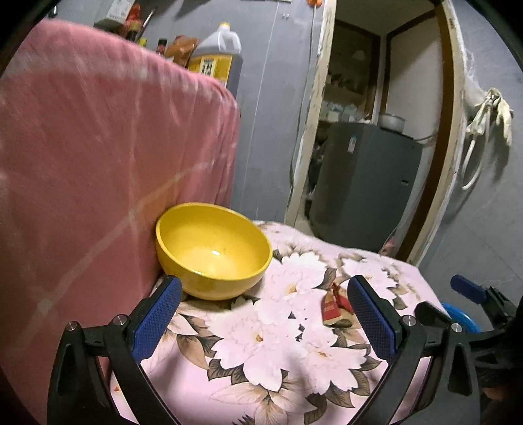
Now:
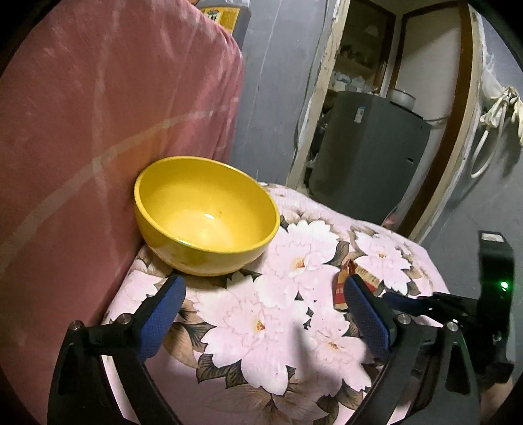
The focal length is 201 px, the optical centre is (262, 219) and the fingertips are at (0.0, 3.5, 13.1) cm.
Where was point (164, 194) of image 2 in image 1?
[179, 234]
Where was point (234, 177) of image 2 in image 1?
[234, 219]
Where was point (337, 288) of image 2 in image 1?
[324, 307]
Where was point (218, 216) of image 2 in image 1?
[222, 252]
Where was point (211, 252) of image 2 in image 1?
[218, 279]
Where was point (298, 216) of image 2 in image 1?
[291, 249]
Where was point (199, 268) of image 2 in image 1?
[209, 293]
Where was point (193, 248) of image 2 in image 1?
[204, 277]
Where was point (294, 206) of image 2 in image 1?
[287, 241]
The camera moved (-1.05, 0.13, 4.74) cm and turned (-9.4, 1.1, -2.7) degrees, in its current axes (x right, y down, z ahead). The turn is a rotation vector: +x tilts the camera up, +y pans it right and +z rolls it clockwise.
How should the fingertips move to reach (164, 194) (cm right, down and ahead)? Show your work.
Same point in image 1: (179, 234)
Lens distortion: small
Without the rotation = (179, 234) rotated by (9.4, -1.1, 2.7) degrees = (174, 197)
Parallax in x = 174 - 164 = 10 px
Pixels from centre = 174 - 262 = -88 px
Depth = (focal length * move right - pixels from centre * move ahead) / parallax = (201 * (-1.05) - (-88) * 4.74) / 10 = (-211.05 - (-417.12)) / 10 = 206.07 / 10 = 20.6 cm
Right of the camera: about -11.0 cm
Down from the camera: about -2.8 cm
Offset = (right, down, depth) - fingertips = (-11.0, -2.8, 20.6) - (0.0, 3.5, 13.1) = (-11.0, -6.3, 7.5) cm
Between the fingers? no
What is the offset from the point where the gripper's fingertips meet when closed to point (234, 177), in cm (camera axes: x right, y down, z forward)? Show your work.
Same point in image 1: (234, 219)
Lens distortion: small
Without the rotation = (234, 219) rotated by (9.4, -1.1, 2.7) degrees = (230, 184)
Parallax in y = 184 - 177 = 7 px, too small to triangulate
Depth by eye: about 23.6 cm
Right of the camera: about -3.4 cm
Down from the camera: about -5.2 cm
Offset = (right, down, depth) - fingertips = (-3.4, -5.2, 23.6) - (0.0, 3.5, 13.1) = (-3.4, -8.7, 10.5) cm
Between the fingers? no
